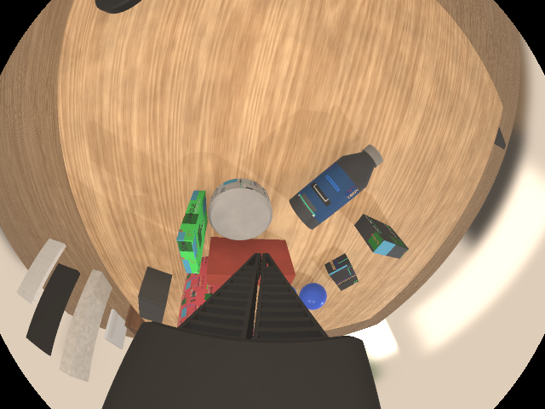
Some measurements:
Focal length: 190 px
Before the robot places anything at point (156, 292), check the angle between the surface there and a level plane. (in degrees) Approx. 90°
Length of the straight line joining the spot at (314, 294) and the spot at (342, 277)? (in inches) Approx. 3 inches
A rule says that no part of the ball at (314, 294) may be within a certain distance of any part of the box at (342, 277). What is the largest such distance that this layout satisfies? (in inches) Approx. 1 inch
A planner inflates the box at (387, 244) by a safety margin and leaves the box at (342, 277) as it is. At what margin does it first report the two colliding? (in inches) Approx. 3 inches
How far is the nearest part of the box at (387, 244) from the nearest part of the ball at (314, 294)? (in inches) Approx. 6 inches
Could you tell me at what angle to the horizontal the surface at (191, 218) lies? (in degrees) Approx. 90°
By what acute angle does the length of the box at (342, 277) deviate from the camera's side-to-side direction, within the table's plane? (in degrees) Approx. 59°
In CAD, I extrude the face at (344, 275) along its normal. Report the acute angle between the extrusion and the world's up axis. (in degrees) Approx. 0°
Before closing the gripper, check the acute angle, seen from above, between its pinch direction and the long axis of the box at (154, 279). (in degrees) Approx. 58°
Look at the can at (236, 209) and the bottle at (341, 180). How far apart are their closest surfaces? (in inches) Approx. 1 inch
